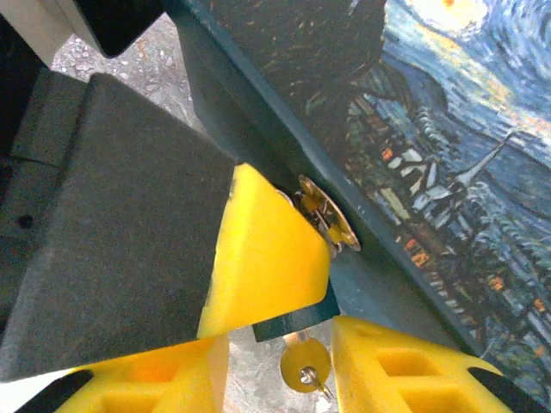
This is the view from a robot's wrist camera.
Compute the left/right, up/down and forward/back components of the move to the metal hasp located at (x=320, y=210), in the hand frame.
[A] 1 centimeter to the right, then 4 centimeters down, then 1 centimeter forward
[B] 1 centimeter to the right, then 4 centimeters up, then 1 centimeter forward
[B]

